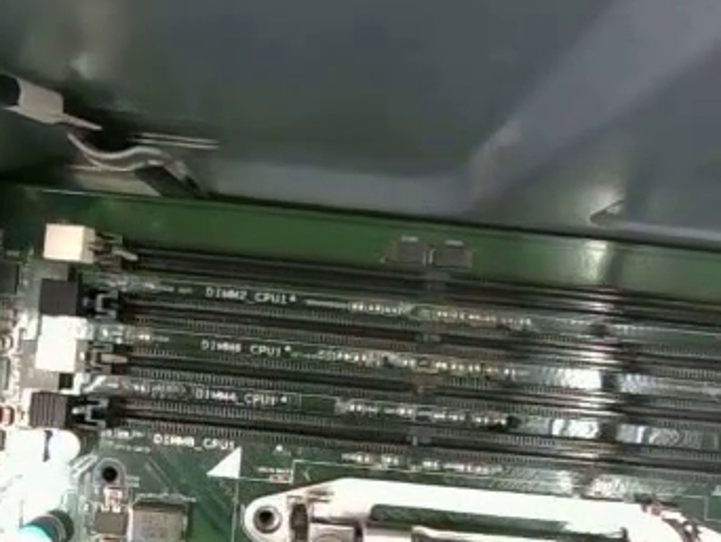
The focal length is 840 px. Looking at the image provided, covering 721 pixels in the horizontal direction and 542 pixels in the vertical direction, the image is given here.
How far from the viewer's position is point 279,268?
16.7 centimetres

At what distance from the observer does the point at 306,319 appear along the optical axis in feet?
0.55

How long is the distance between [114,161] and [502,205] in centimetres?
7.2

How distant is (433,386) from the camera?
168mm

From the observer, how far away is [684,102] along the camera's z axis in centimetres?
10.1

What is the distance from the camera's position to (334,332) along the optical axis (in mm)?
167

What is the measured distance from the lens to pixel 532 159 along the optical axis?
0.436ft

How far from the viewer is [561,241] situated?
0.17 meters

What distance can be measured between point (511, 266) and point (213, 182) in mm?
62

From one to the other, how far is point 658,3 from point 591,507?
0.377 ft

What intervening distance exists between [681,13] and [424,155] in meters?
0.07

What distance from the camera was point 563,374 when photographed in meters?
0.17

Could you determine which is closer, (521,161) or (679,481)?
(521,161)

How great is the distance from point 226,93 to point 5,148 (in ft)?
0.15

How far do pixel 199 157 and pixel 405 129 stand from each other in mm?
46

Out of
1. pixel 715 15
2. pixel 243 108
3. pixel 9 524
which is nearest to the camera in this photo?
pixel 715 15

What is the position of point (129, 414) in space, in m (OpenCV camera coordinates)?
(-0.046, 0.028, 0.160)

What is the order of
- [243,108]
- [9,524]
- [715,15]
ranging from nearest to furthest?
[715,15] < [243,108] < [9,524]

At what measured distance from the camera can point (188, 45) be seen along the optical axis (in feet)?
0.34

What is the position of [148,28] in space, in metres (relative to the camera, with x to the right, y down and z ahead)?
(-0.025, -0.028, 0.100)

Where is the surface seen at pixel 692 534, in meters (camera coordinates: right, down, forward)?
(0.067, 0.053, 0.169)

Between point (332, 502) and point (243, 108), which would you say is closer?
point (243, 108)
